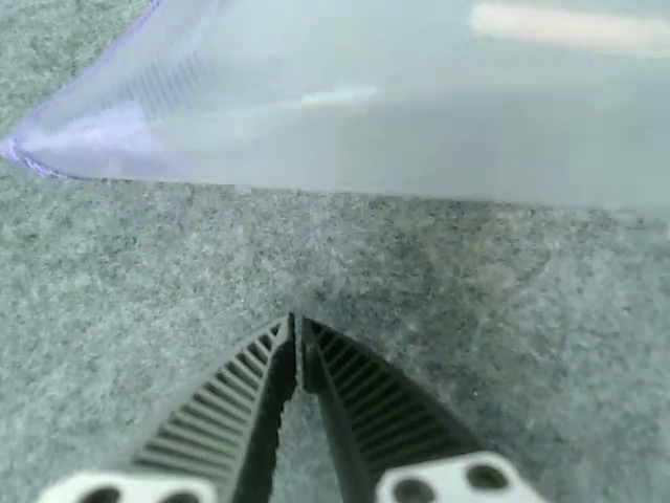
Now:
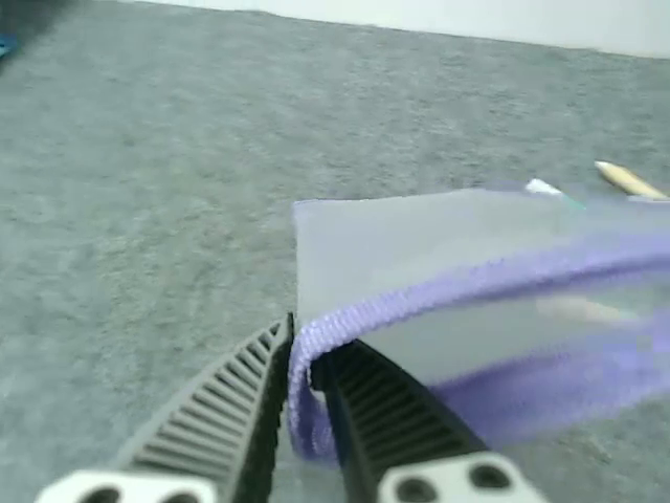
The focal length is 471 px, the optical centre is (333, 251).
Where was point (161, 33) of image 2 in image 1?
out of view
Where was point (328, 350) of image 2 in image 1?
moved
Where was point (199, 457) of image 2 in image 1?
on the gripper
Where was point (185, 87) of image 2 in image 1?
out of view
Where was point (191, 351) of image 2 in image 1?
[53, 235]
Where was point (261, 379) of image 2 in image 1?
on the gripper
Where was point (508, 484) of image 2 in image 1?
on the gripper
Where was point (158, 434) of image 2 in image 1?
on the gripper
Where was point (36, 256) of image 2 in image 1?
out of view
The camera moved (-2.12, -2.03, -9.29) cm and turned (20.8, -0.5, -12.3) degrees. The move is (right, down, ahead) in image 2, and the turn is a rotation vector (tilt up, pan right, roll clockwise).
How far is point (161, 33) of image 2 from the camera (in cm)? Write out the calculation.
Same point in image 1: out of view, so can't triangulate
Estimated depth ≈ 41.7 cm
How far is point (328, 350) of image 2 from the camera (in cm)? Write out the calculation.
Same point in image 1: it moved, so can't triangulate
Estimated depth ≈ 11.0 cm
